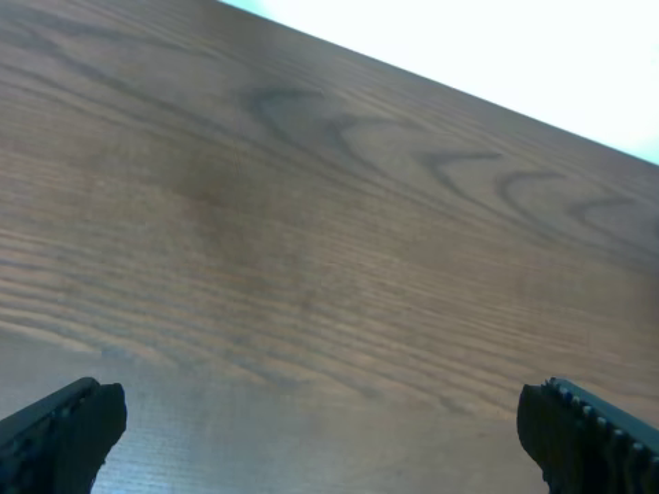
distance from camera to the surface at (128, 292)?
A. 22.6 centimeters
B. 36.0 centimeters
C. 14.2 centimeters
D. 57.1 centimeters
B
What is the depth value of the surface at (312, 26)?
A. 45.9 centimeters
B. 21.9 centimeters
A
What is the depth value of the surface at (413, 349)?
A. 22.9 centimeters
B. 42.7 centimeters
B
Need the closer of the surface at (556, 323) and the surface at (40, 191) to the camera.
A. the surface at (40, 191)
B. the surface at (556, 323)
A
